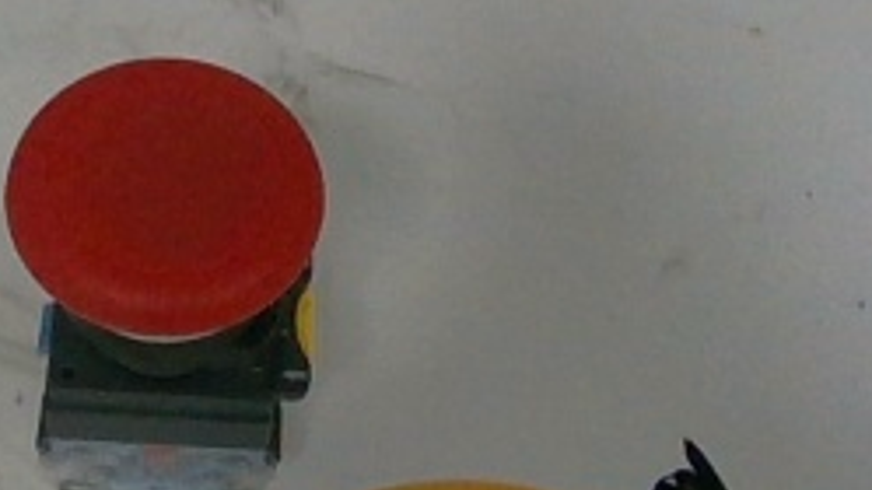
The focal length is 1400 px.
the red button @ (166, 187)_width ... 3.7 centimeters
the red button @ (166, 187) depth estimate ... 16.5 centimeters
